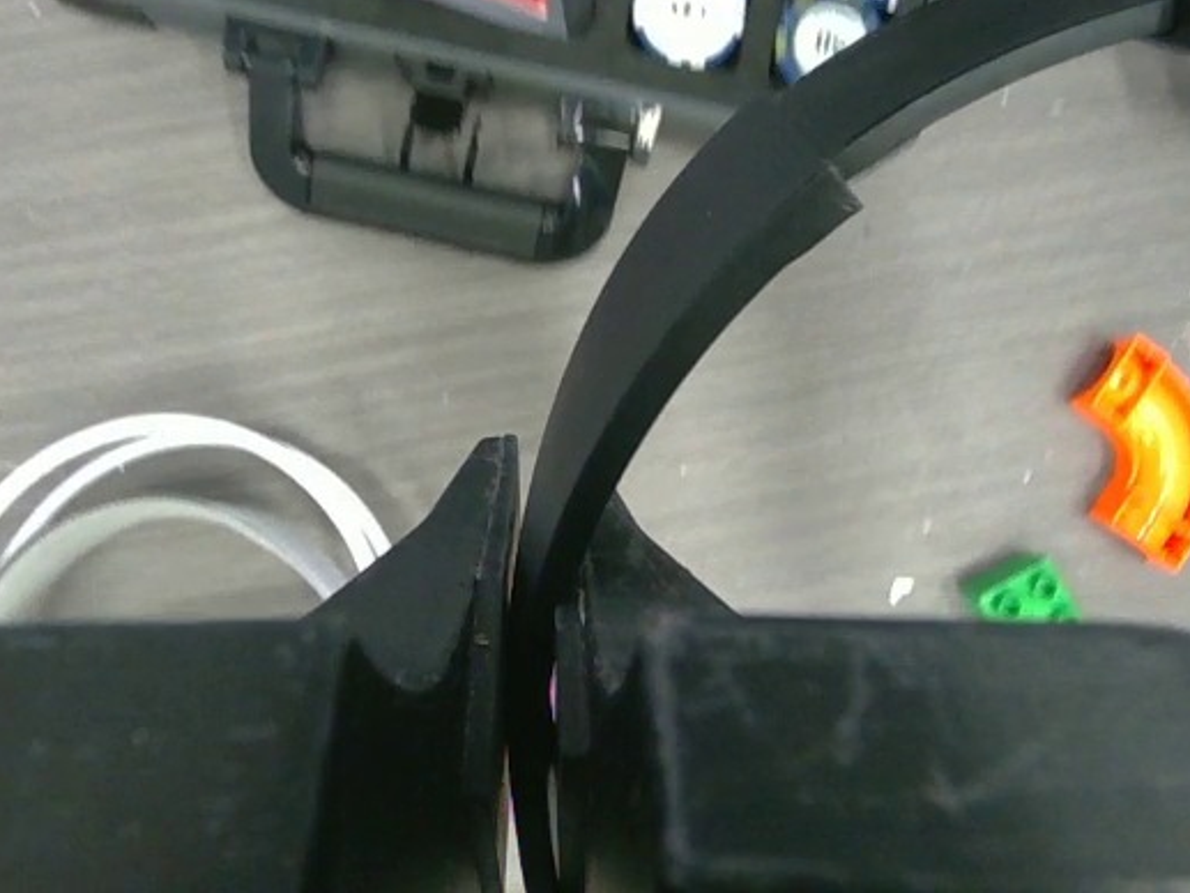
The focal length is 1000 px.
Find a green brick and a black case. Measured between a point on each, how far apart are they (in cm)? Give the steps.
Green brick: at (1018, 592), depth ≈ 37.4 cm
Black case: at (300, 8), depth ≈ 34.4 cm
Gap across the image ≈ 33.8 cm
Depth gap = 37.4 - 34.4 = 3.0 cm
Total distance = √(gap across the image² + depth gap²) = √(33.8² + 3.0²) = 33.9 cm
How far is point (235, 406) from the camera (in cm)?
38.9
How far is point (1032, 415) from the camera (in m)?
0.395
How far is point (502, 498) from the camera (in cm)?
10.8
